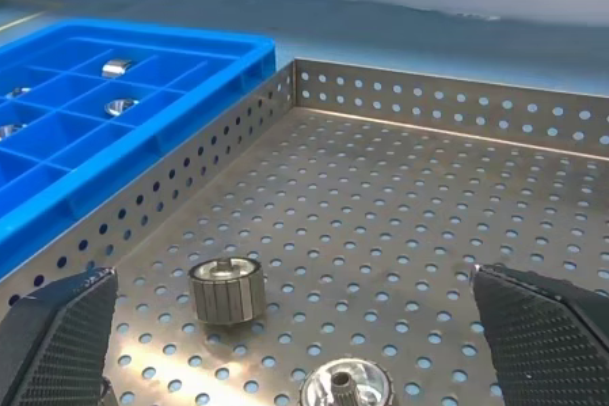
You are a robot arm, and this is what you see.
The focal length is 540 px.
How far away from the viewer does the metal roller at pixel (x=229, y=283) sit? A rough figure will do.
Answer:
Approx. 10 inches
I'm wondering whether the metal roller at pixel (x=229, y=283) is less wide than 3 inches.
Answer:
Yes
